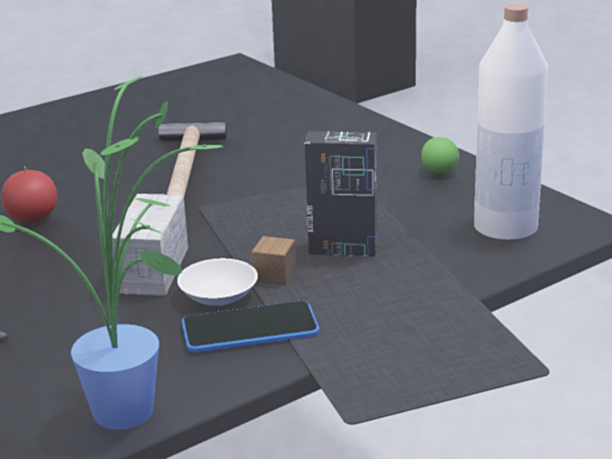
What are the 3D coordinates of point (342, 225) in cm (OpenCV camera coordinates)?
(4.8, -0.6, 156.2)

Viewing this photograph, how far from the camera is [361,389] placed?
51.35 inches

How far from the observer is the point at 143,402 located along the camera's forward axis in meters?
1.251

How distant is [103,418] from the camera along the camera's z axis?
125.2 centimetres

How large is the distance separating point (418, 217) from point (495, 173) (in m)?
0.152

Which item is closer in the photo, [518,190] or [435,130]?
[518,190]

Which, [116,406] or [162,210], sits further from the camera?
[162,210]

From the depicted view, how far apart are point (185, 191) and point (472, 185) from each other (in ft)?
1.410

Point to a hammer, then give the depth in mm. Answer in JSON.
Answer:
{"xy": [188, 139], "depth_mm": 1904}

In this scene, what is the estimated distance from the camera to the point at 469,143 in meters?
3.708

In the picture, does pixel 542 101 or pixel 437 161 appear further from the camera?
pixel 437 161

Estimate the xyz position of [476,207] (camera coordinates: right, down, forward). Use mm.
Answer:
(234, -30, 1631)

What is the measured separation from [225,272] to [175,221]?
0.094 meters

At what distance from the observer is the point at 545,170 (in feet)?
11.512

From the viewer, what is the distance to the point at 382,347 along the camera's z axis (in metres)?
1.379

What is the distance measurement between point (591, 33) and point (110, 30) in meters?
1.942

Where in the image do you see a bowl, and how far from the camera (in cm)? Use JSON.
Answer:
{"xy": [217, 281], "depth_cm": 152.5}

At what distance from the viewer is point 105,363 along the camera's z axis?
122.1 cm

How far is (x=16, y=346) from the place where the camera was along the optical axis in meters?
1.411
